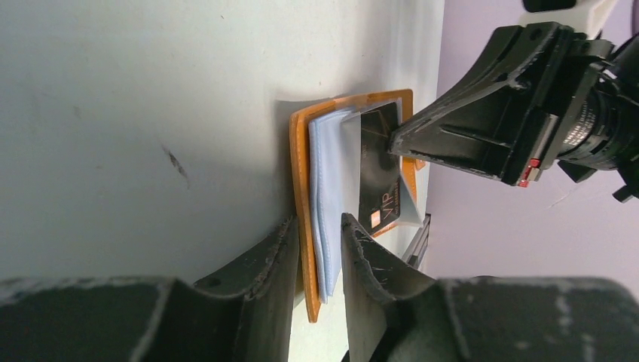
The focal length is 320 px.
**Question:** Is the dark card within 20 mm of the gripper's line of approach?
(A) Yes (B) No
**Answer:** (B)

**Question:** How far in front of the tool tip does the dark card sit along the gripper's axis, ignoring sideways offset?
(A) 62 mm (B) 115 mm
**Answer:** (A)

